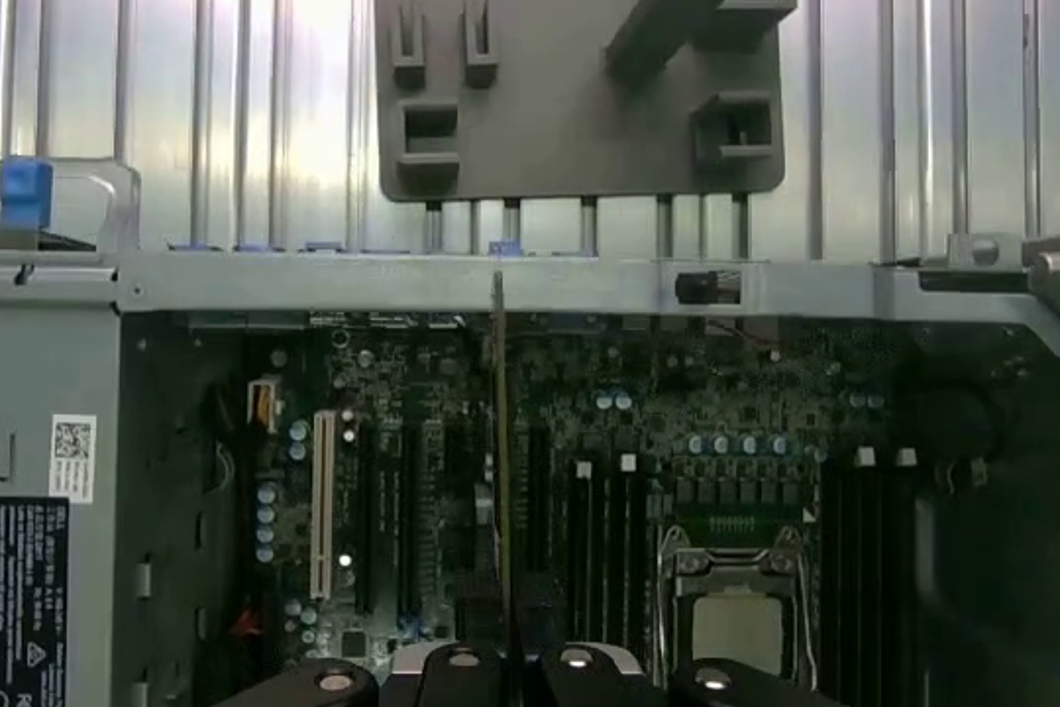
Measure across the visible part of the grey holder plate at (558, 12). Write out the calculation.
Real span ~ 19.9 cm
Edge pixels: (377, 12), (788, 12)
Span in pixels = 788 - 377 = 411 px
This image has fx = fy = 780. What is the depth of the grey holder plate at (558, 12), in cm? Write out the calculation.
Distance = focal length * real span / span in pixels = 780 * 19.9 / 411 = 37.8 cm
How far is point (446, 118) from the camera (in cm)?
36.7
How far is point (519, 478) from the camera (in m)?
0.370
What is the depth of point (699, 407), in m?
0.378
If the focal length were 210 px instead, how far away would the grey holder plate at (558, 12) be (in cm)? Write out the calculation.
Distance = focal length * real span / span in pixels = 210 * 19.9 / 411 = 10.2 cm
